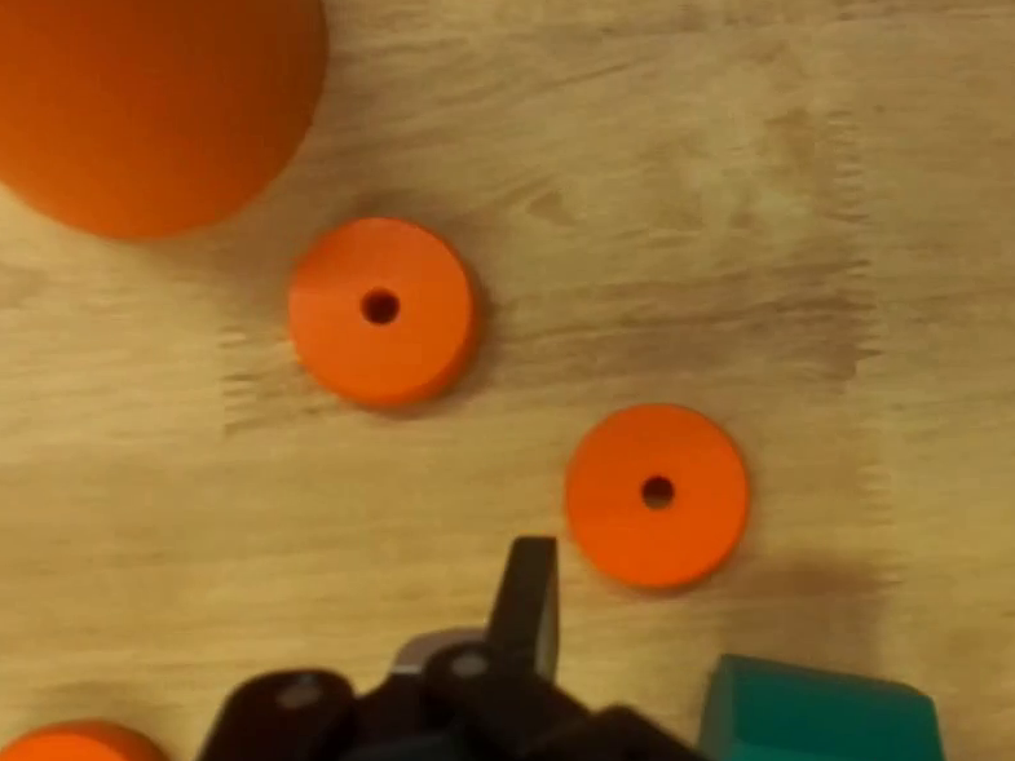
<question>Which half of the photo would a careless crop have to discard to lose the orange cup, right or left?</question>
<answer>Left</answer>
<question>Rejecting the object shown lower in the frame, which of the orange disc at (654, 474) or the orange cup would be chosen?</question>
<answer>The orange cup</answer>
<question>If the arm adds an item to the left end of the row formed by the orange cup and the orange disc, which one does it go next to, the orange cup or the orange disc?</question>
<answer>The orange cup</answer>
<question>If the camera panned left, would the green block at (798, 720)'s distance from the centre of the view grow?</question>
<answer>Yes</answer>
